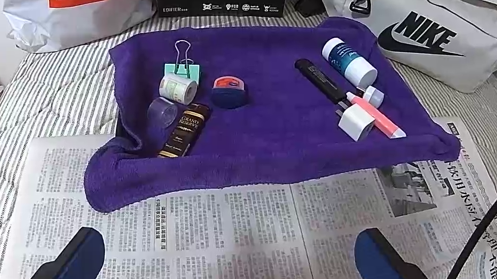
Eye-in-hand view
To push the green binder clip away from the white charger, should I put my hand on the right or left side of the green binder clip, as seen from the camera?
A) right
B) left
A

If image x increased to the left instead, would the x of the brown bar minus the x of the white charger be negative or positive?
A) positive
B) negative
A

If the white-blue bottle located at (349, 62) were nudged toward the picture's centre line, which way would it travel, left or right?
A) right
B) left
B

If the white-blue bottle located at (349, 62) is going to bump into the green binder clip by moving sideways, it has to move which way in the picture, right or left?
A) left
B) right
A

